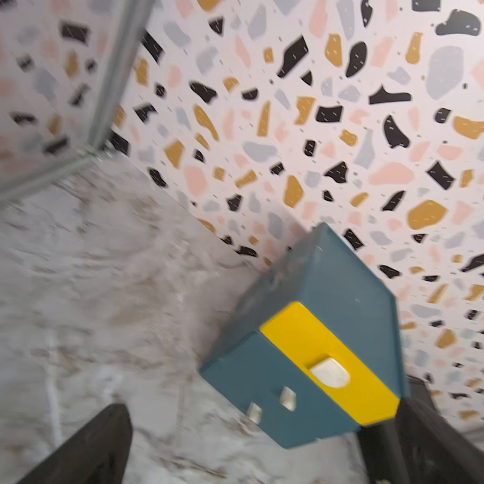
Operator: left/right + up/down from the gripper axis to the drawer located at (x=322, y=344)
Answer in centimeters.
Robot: It's 6.4 cm right and 12.8 cm down.
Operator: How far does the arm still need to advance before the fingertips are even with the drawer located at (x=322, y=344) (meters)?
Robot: Approx. 0.170 m.
